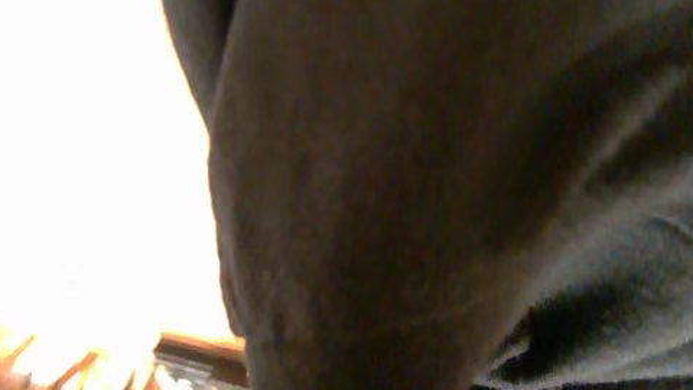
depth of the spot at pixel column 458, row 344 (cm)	9.5
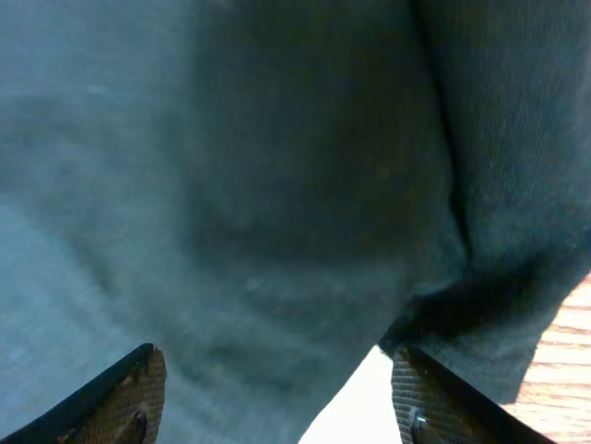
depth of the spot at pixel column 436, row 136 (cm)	10.8
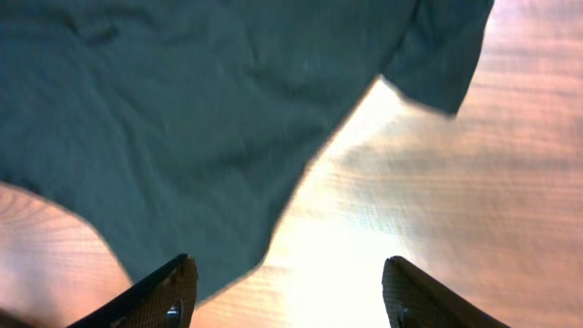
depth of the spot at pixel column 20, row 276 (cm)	41.6
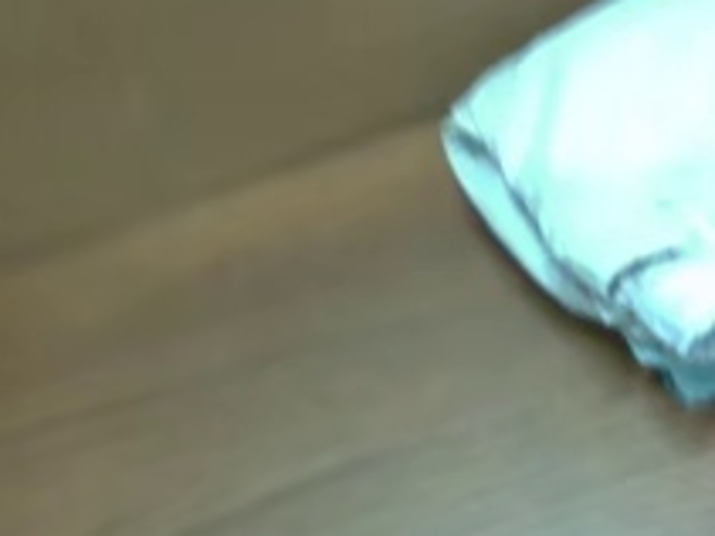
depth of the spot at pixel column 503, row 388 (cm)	69.3
